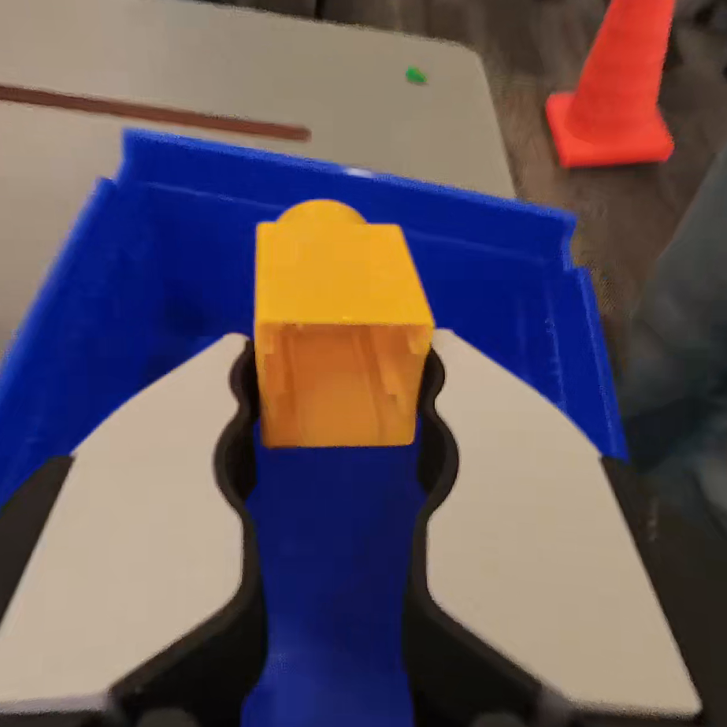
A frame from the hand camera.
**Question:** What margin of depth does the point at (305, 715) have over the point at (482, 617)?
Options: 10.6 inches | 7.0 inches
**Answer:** 7.0 inches

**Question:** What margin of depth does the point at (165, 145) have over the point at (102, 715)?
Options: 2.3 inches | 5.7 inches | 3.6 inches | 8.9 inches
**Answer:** 8.9 inches

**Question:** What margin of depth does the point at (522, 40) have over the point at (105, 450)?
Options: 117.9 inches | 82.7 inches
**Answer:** 82.7 inches

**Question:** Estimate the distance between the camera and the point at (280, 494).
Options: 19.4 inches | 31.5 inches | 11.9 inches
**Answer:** 11.9 inches

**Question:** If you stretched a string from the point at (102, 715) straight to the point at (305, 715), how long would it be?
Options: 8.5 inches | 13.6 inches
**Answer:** 8.5 inches

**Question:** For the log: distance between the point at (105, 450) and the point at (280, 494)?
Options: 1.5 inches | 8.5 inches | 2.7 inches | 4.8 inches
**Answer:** 8.5 inches

